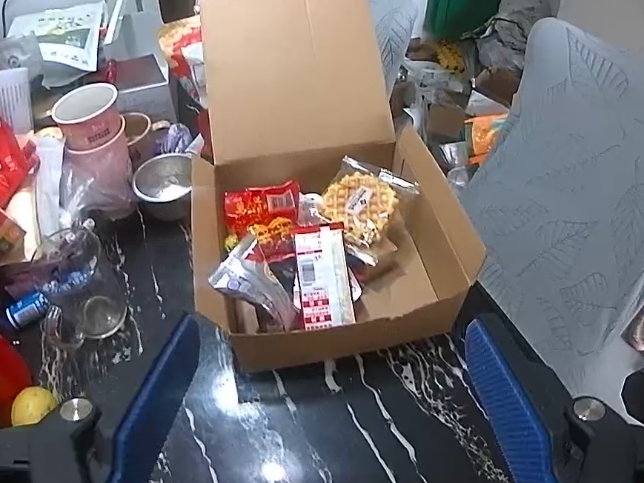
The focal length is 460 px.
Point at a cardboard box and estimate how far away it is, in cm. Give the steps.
Location: (294, 71)
Opposite edges: (193, 182), (429, 151)
Apparent size = √((429 − 193)² + (182 − 151)²) = 238 px
Actual size ≈ 26.8 cm
Depth = focal length × actual size / apparent size = 460 × 26.8 / 238 = 51.8 cm
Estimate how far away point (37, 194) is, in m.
0.48
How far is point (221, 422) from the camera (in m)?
0.40
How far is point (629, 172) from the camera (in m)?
0.61
